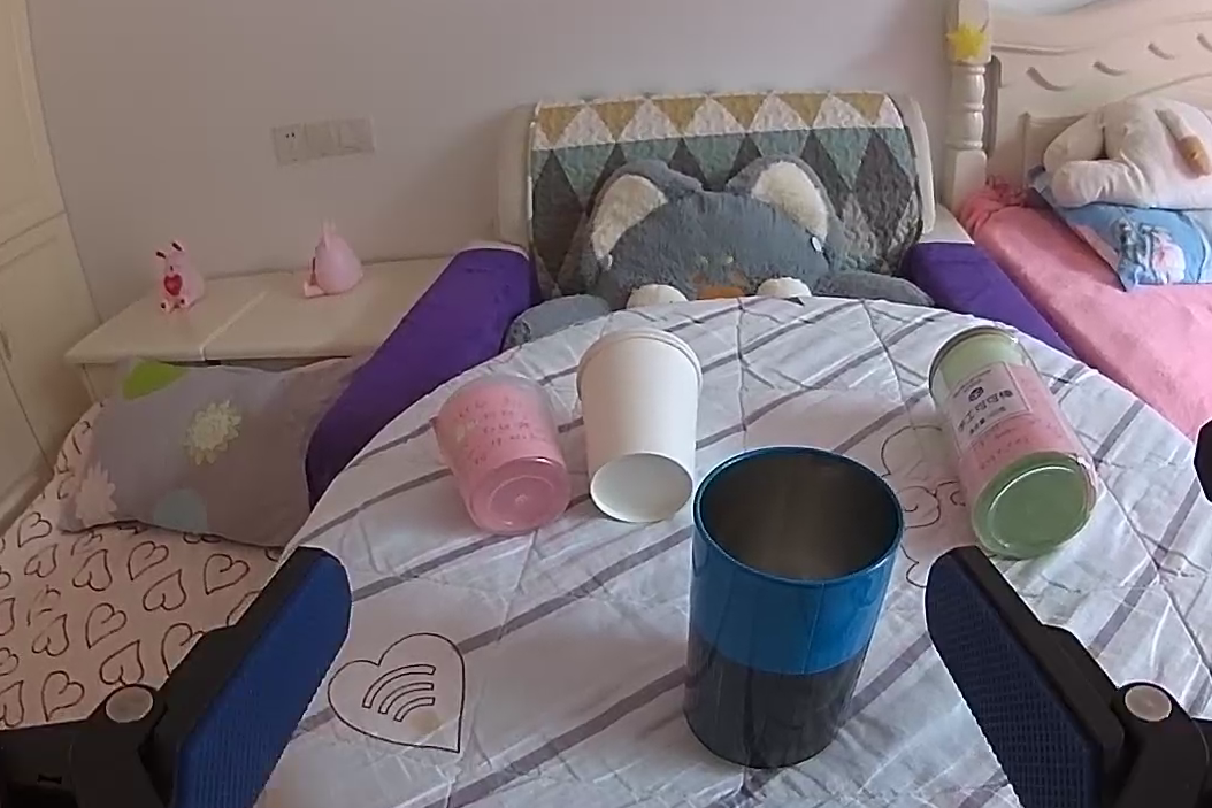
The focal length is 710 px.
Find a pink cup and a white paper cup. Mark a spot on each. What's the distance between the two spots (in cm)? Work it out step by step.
Pink cup: at (503, 456), depth ≈ 33.8 cm
White paper cup: at (641, 424), depth ≈ 35.5 cm
Gap in the image plane ≈ 6.8 cm
Depth gap = 35.5 - 33.8 = 1.7 cm
Total distance = √(gap in the image plane² + depth gap²) = √(6.8² + 1.7²) = 7.0 cm
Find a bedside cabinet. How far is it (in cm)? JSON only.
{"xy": [247, 313], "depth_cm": 130.7}
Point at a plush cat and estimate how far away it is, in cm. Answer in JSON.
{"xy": [719, 244], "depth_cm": 102.1}
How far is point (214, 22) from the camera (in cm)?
124.8
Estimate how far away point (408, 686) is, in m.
0.267
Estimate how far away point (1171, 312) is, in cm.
80.1
